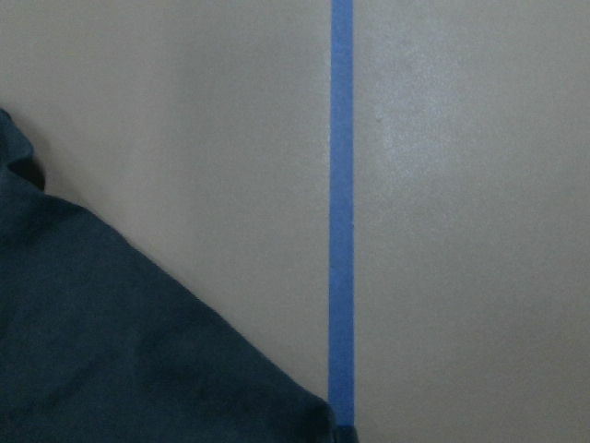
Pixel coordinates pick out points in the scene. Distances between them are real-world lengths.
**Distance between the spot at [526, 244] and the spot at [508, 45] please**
9.0cm

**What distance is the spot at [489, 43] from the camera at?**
19.1cm

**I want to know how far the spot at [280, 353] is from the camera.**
16.9cm

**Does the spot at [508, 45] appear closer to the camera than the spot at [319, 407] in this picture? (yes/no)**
No

